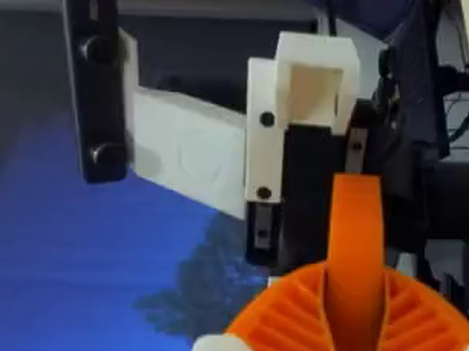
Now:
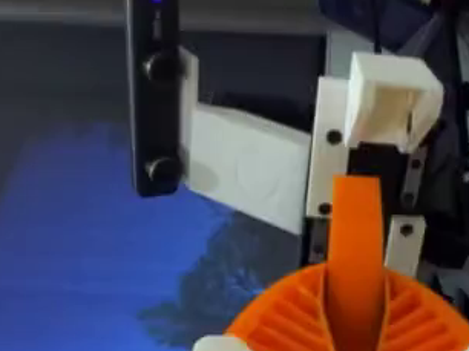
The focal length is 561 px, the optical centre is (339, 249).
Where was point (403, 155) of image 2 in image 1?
[340, 137]
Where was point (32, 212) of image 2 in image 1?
[24, 201]
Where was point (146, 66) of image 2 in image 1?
[83, 49]
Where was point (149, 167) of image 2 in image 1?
[93, 153]
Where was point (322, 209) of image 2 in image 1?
[260, 193]
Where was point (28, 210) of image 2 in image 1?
[19, 200]
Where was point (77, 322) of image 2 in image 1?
[70, 311]
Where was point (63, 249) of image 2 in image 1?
[55, 238]
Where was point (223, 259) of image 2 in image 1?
[215, 247]
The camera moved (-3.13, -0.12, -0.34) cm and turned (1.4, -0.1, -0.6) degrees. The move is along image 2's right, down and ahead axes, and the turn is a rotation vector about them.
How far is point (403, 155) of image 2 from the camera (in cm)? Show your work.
In image 1: (340, 137)
Lens distortion: small
With the camera's turn undone = (340, 137) rotated by (-1.4, 0.1, 0.6) degrees = (342, 151)
Disparity in x = 342 - 403 = -61 px
Pixels from centre = 342 - 339 = 3 px
Depth = (focal length × move right - pixels from centre × move ahead) / disparity = (561 × (-3.13) - 3 × (-0.34)) / (-61) = (-1755.93 - (-1.02)) / (-61) = -1754.91 / (-61) = 28.8 cm
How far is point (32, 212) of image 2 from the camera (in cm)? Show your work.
In image 1: (24, 201)
Lens distortion: small
With the camera's turn undone = (24, 201) rotated by (-1.4, 0.1, 0.6) degrees = (26, 212)
Disparity in x = 26 - 32 = -6 px, too small to triangulate
Estimated depth ≈ 305.5 cm
